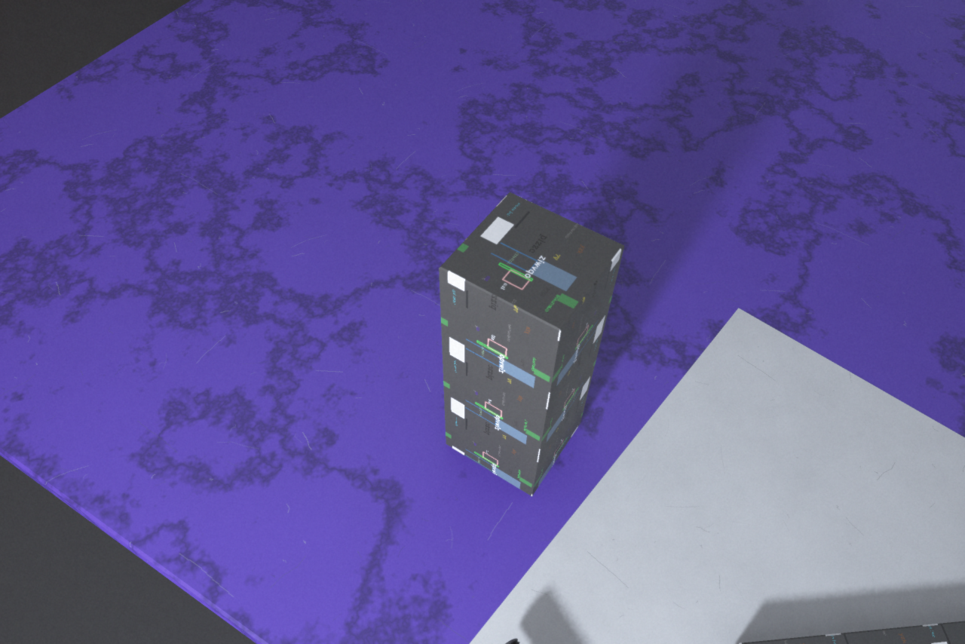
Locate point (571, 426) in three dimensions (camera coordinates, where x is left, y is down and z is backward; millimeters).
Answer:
(-63, 74, -532)

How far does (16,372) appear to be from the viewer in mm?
581

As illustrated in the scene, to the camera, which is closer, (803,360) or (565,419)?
(565,419)

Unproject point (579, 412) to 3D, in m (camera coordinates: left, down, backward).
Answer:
(-0.069, 0.064, -0.534)

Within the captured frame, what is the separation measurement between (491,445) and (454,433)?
0.034m

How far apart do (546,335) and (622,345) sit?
0.792ft

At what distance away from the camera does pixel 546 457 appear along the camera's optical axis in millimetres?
506

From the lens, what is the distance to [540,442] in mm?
464

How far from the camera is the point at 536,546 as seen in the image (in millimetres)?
507

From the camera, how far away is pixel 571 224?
1.361 ft

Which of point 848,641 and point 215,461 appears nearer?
point 848,641

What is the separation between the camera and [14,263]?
0.647m

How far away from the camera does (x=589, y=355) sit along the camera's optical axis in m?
0.469

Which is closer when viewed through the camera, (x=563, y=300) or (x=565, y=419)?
(x=563, y=300)

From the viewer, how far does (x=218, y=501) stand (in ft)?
1.710

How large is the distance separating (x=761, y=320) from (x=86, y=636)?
122.7 cm

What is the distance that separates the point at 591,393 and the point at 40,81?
2.228m
